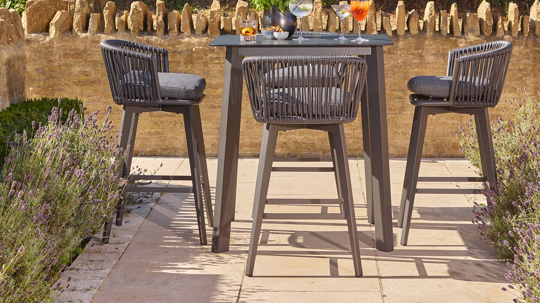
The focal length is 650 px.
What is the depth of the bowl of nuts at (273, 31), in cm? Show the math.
Opposite edges: (261, 31), (285, 31)
Real size ≈ 15.4 cm
Size in pixels = 285 − 261 = 24 px
Distance = focal length × real size / size in pixels = 650 × 15.4 / 24 = 417.1 cm
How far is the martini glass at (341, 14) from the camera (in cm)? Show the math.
Opposite edges: (340, 3), (345, 39)
Real size ≈ 22.5 cm
Size in pixels = √((345 − 340)² + (39 − 3)²) = 36 px
Distance = focal length × real size / size in pixels = 650 × 22.5 / 36 = 406.2 cm
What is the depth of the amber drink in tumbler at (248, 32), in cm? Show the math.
Opposite edges: (247, 19), (247, 43)
Real size ≈ 14.6 cm
Size in pixels = 43 − 19 = 24 px
Distance = focal length × real size / size in pixels = 650 × 14.6 / 24 = 395.4 cm
